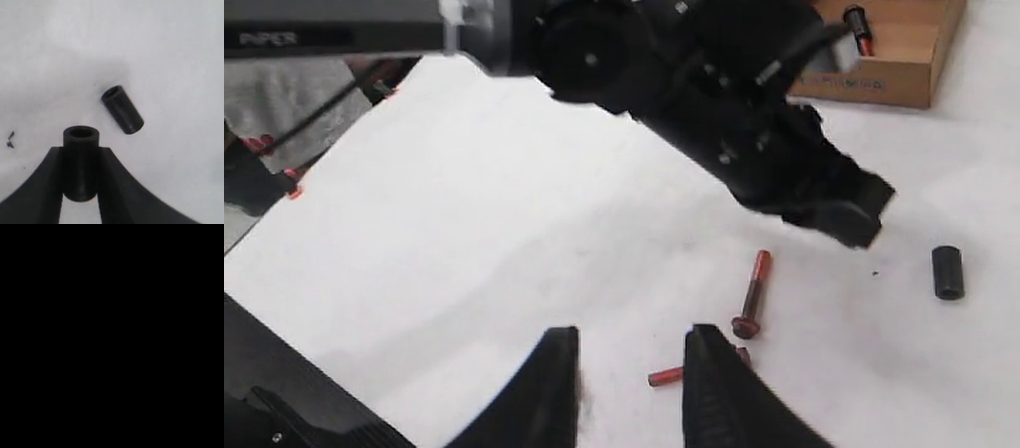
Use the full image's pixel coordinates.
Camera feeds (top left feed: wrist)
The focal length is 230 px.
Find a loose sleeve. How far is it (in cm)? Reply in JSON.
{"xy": [122, 108], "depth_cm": 19.3}
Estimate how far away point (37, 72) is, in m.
0.17
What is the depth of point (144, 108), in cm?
22.4
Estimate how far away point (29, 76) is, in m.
0.17
